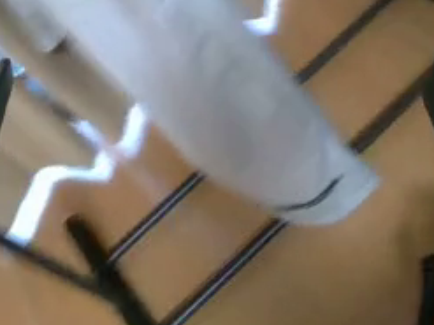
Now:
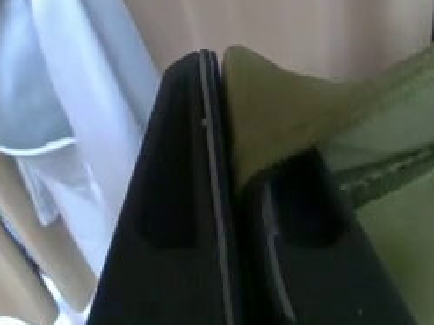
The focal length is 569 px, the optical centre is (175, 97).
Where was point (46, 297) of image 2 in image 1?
[81, 139]
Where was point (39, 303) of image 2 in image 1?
[75, 145]
